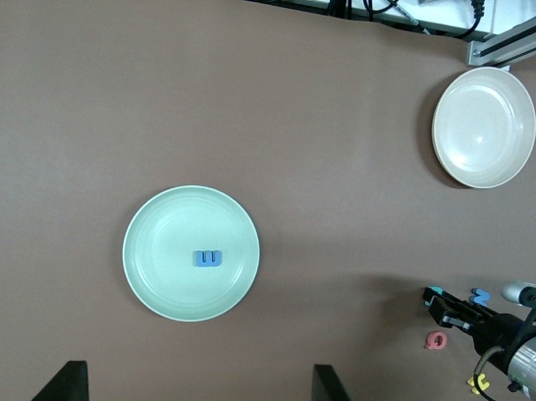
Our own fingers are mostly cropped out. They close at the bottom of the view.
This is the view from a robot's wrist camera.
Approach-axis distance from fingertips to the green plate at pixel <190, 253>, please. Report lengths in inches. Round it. 16
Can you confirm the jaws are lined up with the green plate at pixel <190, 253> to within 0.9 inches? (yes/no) No
